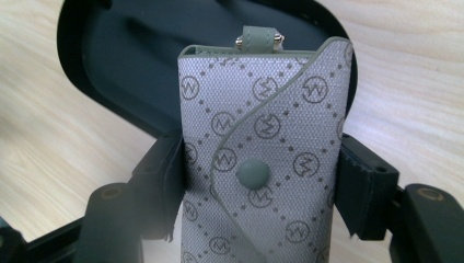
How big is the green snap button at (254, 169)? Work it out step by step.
Real size ≈ 1.0 cm
Edges: (246, 187), (260, 160)
Apparent size = √((260 - 246)² + (187 - 160)²) = 30 px
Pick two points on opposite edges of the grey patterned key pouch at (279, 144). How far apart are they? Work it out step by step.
Real size ≈ 5.2 cm
Edges: (185, 144), (339, 144)
Apparent size = 339 - 185 = 154 px
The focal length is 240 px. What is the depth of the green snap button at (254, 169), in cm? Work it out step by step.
Depth = focal length · real size / apparent size = 240 · 1.0 / 30 = 8.0 cm
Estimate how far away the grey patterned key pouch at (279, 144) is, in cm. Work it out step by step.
Depth = focal length · real size / apparent size = 240 · 5.2 / 154 = 8.1 cm
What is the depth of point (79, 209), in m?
0.258
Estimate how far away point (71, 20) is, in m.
0.254
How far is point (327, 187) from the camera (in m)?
0.080
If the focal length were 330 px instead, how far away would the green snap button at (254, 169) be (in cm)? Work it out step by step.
Depth = focal length · real size / apparent size = 330 · 1.0 / 30 = 11.0 cm
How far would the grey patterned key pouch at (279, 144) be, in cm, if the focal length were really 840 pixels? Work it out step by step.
Depth = focal length · real size / apparent size = 840 · 5.2 / 154 = 28.4 cm
